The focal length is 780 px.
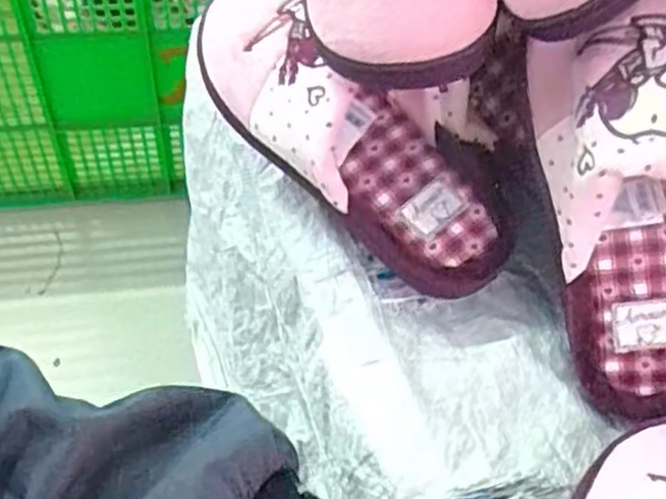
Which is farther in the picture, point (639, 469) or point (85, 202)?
point (85, 202)

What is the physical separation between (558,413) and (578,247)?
0.09m

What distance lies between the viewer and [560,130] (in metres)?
0.40

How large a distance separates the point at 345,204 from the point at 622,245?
14.9 cm

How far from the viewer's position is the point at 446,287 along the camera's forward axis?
0.42 meters

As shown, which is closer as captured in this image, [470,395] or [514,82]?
[470,395]

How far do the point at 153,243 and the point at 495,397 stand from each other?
789mm

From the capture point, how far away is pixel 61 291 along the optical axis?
3.568ft

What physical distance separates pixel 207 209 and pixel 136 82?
1.593 ft

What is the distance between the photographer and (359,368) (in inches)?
16.37

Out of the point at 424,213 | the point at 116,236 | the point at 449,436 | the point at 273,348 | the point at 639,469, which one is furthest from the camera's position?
the point at 116,236

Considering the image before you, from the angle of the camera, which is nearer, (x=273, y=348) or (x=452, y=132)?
(x=452, y=132)

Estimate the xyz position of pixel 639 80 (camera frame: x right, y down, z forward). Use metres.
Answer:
(0.143, -0.079, 0.359)

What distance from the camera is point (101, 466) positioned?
0.904 ft

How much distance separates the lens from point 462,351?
42.5 centimetres

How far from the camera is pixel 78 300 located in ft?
3.56

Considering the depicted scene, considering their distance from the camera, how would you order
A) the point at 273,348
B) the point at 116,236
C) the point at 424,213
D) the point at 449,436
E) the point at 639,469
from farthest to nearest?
the point at 116,236 > the point at 273,348 > the point at 424,213 > the point at 449,436 > the point at 639,469

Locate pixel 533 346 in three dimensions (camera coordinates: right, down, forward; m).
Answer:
(0.110, 0.053, 0.429)

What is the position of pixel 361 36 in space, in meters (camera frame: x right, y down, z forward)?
(0.014, -0.105, 0.380)

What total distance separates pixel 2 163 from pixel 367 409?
2.747ft

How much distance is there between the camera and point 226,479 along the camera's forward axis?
0.26 meters

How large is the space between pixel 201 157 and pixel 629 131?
1.044 feet

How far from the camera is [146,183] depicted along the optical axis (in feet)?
3.79
